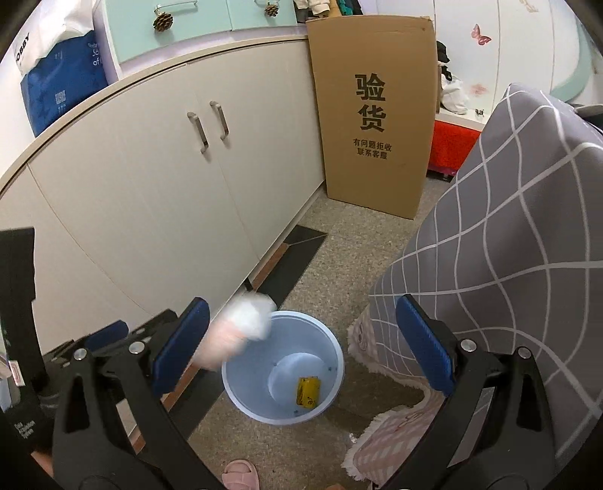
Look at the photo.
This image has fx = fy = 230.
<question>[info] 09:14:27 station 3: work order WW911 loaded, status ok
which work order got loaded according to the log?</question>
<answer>the log says work order WW911 was loaded.</answer>
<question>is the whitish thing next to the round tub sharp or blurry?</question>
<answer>blurry, like it's moving</answer>
<question>Using depth, how far is the light blue bin located at (x=241, y=396) from point (x=138, y=178), in millimeters? Just the number.</question>
<answer>490</answer>
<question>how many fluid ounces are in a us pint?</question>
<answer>there are 16 us fluid ounces in a us pint.</answer>
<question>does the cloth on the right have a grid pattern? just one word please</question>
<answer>yes</answer>
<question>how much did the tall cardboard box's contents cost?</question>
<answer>i can't tell the cost of what's in the box from a photo.</answer>
<question>Which is nearer to us in this shot, the yellow packet located at (x=308, y=392) or the light blue bin located at (x=241, y=396)?</question>
<answer>light blue bin</answer>
